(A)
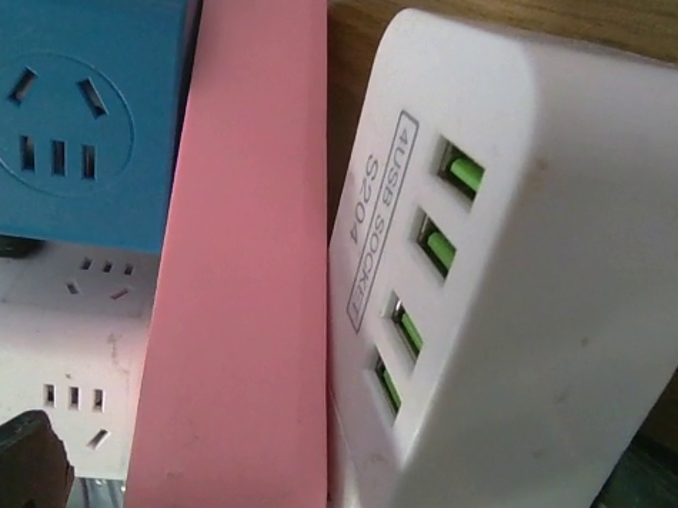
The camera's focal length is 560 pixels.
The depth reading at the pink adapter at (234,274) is 10 centimeters.
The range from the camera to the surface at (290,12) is 13 centimeters.
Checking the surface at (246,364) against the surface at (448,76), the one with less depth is the surface at (448,76).
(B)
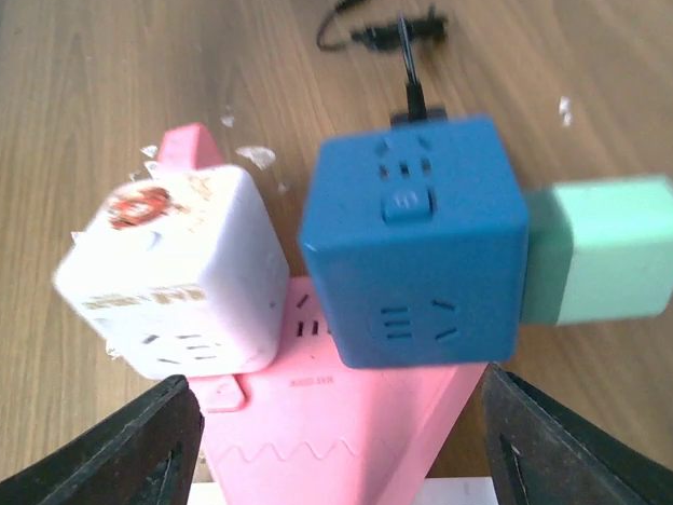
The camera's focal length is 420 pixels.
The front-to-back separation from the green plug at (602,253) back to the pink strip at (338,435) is 3 centimeters.
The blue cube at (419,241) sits 11 centimeters from the camera.
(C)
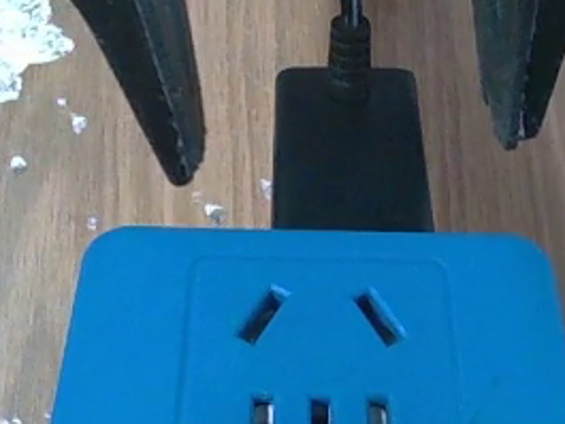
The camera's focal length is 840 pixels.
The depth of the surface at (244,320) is 10 centimeters.
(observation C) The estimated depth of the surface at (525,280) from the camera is 10 centimeters.
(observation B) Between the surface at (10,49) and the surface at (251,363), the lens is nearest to the surface at (251,363).
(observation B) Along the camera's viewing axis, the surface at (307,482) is 13 centimeters out.
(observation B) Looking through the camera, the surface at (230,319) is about 13 centimeters away.
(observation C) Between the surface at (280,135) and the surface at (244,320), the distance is 5 centimeters.
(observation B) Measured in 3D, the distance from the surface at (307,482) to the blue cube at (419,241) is 9 centimeters.
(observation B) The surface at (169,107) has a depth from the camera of 30 centimeters.
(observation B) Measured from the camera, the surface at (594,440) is 6 centimeters away.
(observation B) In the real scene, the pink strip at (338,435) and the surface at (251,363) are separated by 4 centimeters, point to point.
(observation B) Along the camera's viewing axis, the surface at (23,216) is 29 centimeters out.
